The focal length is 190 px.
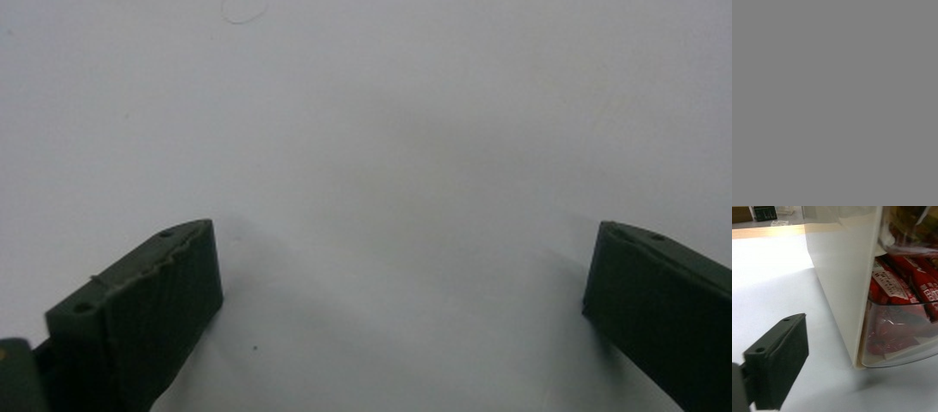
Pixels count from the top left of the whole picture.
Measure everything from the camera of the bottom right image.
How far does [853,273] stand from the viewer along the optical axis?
0.09 m

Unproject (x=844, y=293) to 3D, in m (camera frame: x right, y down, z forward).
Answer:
(0.005, -0.008, 0.094)

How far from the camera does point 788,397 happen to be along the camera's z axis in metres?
0.13

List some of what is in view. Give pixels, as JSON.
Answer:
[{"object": "clear tray", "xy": [906, 347]}]

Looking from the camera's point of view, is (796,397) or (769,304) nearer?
(796,397)

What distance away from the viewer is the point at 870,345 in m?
0.10

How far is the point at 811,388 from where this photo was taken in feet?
0.45

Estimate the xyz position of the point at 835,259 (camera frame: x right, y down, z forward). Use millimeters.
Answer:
(1, -25, 94)

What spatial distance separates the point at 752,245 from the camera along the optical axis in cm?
27.6

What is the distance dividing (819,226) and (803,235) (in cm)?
19.3

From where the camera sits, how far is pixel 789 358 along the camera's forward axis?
0.08m

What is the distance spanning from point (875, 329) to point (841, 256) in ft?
0.13

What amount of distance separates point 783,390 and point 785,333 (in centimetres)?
2.2

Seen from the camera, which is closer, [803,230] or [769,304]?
[769,304]

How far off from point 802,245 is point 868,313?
0.727 ft

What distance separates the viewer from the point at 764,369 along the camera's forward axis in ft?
0.22

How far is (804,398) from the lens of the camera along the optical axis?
0.13 meters

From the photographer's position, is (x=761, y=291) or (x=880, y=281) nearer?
(x=880, y=281)
